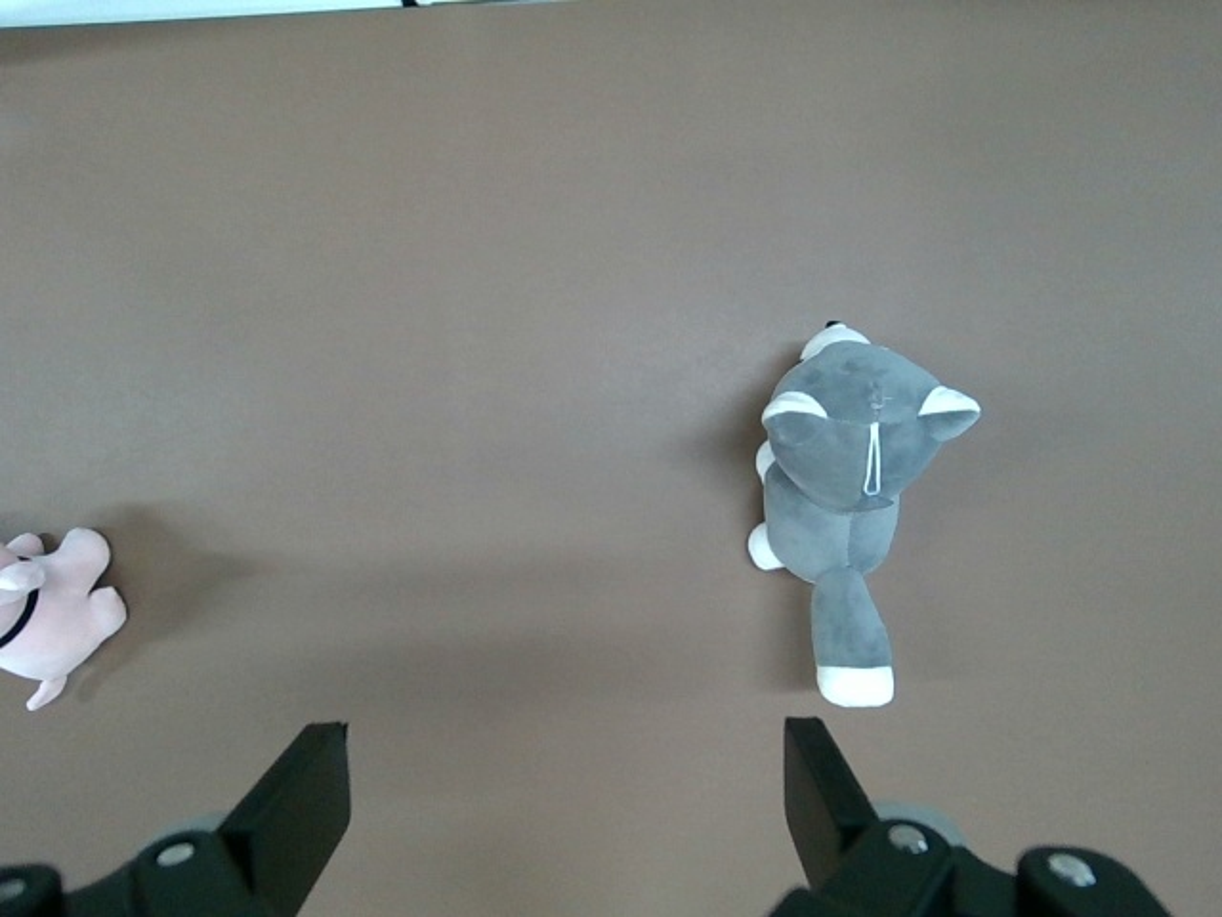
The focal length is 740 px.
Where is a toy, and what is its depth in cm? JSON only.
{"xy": [52, 621], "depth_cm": 57.4}
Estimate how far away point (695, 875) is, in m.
0.634
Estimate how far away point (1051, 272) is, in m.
0.616
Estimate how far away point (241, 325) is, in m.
0.631
